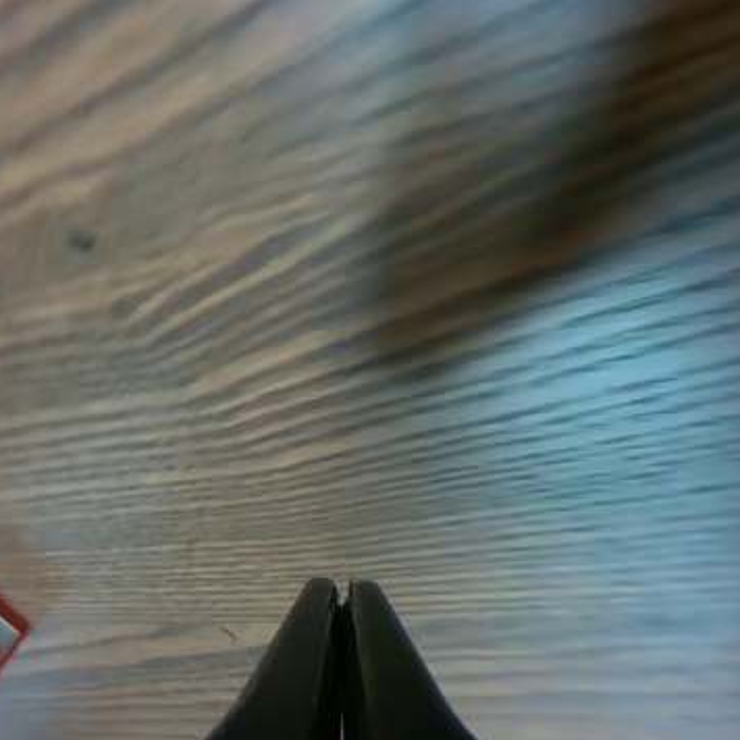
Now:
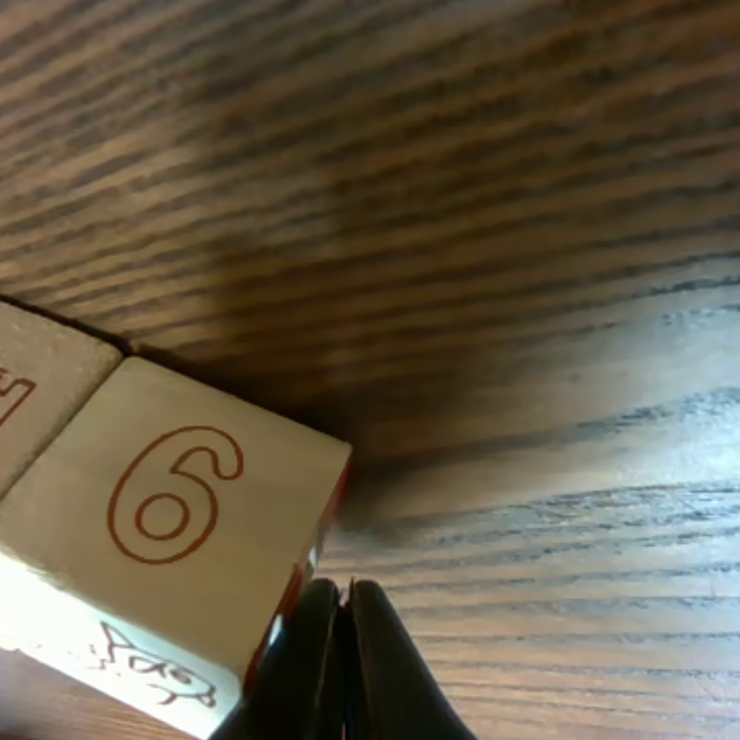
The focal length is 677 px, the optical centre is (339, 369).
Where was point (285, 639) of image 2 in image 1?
on the gripper
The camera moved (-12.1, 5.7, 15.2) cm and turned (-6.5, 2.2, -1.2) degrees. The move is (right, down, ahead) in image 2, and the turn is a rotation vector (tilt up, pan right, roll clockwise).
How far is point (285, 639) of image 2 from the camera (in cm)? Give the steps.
Match in image 1: it moves with the camera, so can't triangulate
Depth ≈ 7.3 cm
